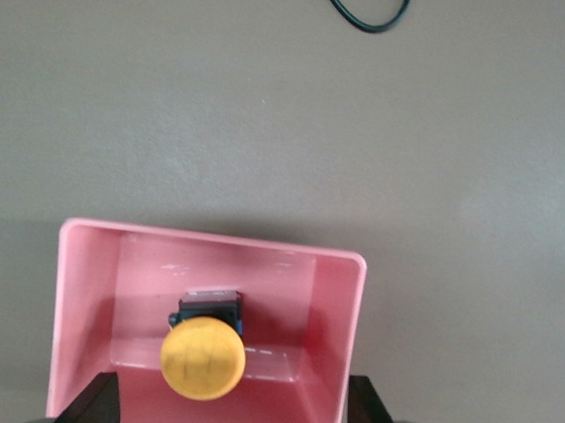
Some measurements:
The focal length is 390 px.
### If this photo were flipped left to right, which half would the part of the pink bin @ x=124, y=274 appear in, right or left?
right

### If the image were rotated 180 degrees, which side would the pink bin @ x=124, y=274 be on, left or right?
right

